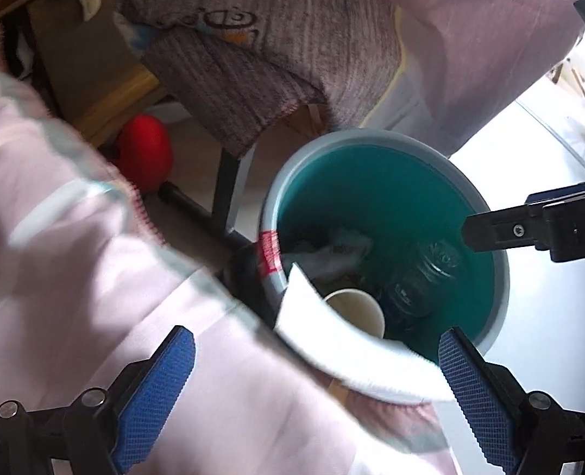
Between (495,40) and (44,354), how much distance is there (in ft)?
1.990

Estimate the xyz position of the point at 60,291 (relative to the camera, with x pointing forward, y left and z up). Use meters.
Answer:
(0.122, 0.104, -0.023)

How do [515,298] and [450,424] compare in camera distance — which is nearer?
[450,424]

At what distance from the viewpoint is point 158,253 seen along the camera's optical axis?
161 millimetres

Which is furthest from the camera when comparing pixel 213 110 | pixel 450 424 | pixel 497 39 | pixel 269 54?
pixel 450 424

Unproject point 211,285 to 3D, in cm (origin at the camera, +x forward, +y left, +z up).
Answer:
(17.3, 4.3, -2.5)

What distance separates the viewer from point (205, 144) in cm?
79.3

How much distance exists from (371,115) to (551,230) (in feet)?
1.063

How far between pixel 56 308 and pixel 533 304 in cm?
107.2

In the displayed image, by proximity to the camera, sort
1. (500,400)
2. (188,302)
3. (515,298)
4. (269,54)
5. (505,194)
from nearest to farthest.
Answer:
1. (500,400)
2. (188,302)
3. (269,54)
4. (515,298)
5. (505,194)

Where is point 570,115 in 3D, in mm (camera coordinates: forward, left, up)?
(1420, -1681, 762)

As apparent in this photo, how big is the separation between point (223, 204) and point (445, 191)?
393 mm

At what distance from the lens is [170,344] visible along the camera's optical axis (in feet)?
0.324

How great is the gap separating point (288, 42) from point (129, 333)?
284mm

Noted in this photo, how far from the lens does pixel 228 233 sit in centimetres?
66.1

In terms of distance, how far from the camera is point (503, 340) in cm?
72.2

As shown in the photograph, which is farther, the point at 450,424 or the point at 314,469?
the point at 450,424

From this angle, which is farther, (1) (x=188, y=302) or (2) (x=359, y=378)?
(2) (x=359, y=378)

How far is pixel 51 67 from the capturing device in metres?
0.369

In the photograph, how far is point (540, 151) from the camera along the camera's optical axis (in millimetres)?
1129

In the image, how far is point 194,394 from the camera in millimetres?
118

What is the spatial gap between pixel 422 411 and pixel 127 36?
0.490 metres

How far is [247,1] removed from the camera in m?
0.286
